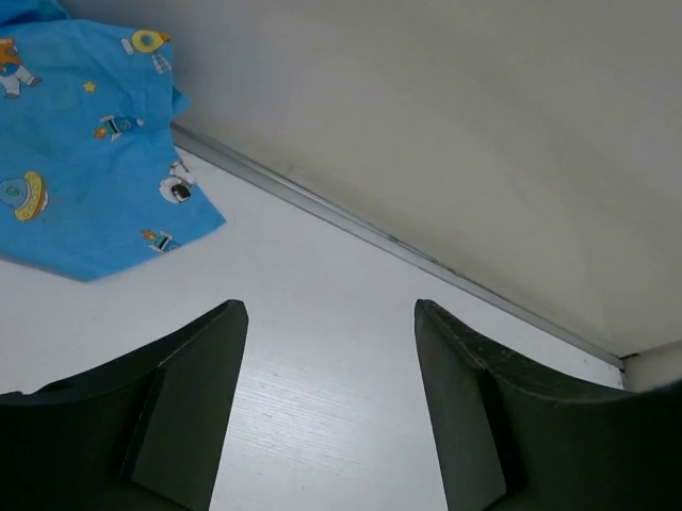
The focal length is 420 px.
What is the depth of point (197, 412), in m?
0.10
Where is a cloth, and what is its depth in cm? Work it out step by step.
Pixel: (100, 197)
Opposite edges: (112, 27), (112, 273)
Size in the image = 273 - 27 = 246 px
Actual size ≈ 23.4 cm
Depth = focal length × actual size / size in the image = 420 × 23.4 / 246 = 40.0 cm
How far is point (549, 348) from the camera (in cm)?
74.1
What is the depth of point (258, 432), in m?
0.42
